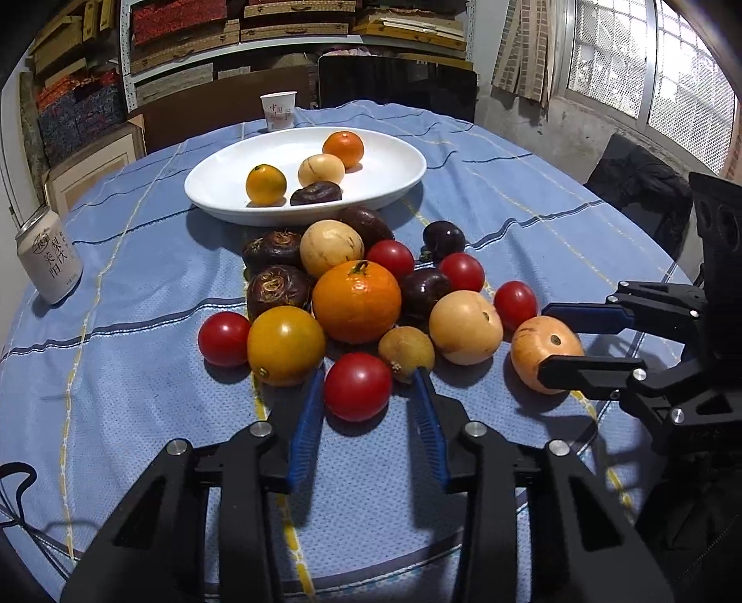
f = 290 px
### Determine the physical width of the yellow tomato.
It's about 36 mm across.

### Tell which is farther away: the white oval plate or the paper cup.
My answer is the paper cup.

